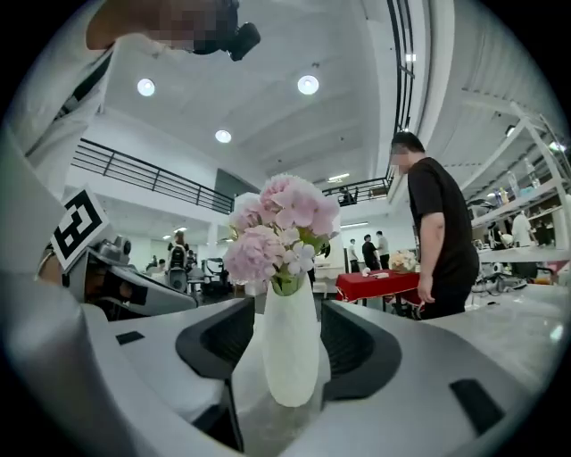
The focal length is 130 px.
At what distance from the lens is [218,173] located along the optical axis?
5082 mm

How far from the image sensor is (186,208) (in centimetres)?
373.0

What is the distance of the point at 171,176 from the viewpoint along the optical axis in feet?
11.094

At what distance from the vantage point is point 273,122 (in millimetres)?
4225

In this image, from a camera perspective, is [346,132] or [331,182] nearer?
[346,132]

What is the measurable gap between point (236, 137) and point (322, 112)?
136.63 inches

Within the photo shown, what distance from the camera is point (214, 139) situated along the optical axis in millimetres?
4459

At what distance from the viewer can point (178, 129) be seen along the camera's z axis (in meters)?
3.395

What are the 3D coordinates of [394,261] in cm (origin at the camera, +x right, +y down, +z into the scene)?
(106.1, 26.2, 109.1)

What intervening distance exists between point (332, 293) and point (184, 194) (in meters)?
5.262

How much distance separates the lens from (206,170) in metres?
4.534

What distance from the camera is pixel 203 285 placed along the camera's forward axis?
326.9cm

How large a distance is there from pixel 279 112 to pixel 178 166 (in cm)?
397.0

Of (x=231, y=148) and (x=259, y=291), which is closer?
(x=259, y=291)

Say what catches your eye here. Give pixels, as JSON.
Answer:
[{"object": "white vase", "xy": [289, 348]}]

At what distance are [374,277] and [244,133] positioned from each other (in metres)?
6.094

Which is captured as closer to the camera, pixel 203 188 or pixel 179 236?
pixel 179 236

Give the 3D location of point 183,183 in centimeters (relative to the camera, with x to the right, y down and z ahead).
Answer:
(-340.2, -168.6, 369.9)
